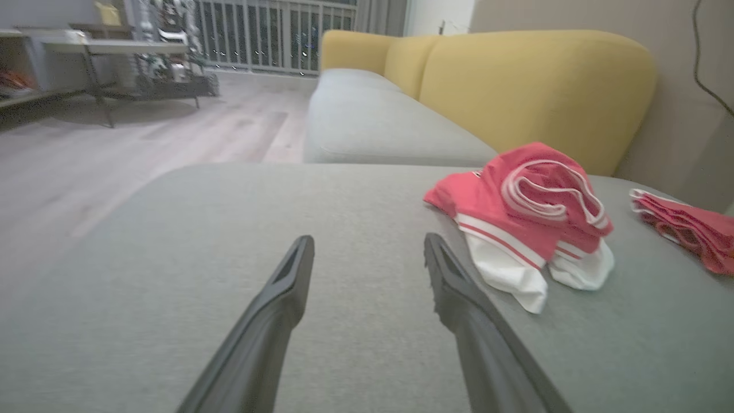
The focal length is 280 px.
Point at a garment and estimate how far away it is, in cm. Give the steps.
Position in the image: (524, 215)
Edge pixels: (472, 260), (593, 194)
Size in the image = sqrt((593 - 472)^2 + (260 - 194)^2) = 138 px
Physical size ≈ 13.5 cm
Depth = focal length * physical size / size in the image = 280 * 13.5 / 138 = 27.4 cm
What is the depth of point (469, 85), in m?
1.10
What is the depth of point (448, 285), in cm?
8.2
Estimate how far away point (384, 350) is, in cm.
21.6
